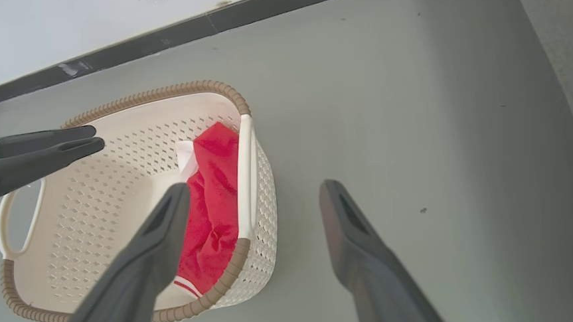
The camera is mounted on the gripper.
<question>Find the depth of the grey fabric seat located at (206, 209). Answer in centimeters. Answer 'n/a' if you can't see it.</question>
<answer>n/a</answer>
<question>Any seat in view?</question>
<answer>no</answer>
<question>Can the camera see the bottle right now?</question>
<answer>no</answer>
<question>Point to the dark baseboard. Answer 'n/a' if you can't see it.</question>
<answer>(276, 6)</answer>
